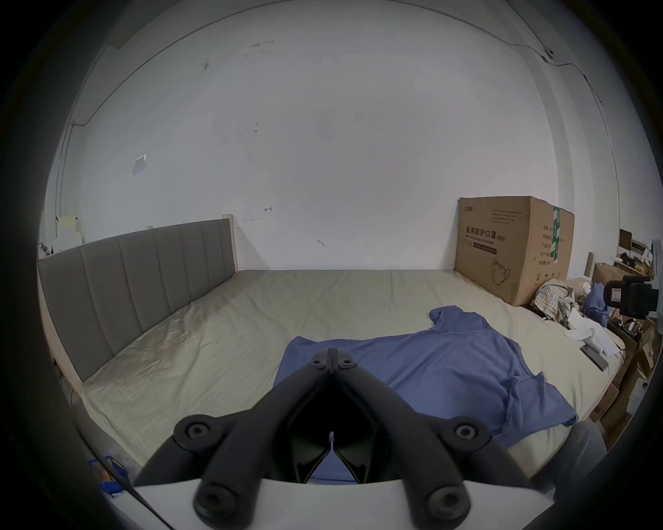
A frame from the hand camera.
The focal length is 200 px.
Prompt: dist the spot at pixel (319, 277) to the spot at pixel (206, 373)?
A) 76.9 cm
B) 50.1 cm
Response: A)

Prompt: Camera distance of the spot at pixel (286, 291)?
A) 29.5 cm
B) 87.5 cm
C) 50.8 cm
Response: B)

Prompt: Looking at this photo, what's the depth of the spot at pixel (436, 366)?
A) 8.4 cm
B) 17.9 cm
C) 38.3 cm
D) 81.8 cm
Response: C)

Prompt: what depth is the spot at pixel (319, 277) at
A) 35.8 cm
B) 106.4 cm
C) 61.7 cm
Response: B)

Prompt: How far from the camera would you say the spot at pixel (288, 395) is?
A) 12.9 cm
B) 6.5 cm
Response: B)

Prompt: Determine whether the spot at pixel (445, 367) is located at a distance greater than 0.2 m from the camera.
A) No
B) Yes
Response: B)

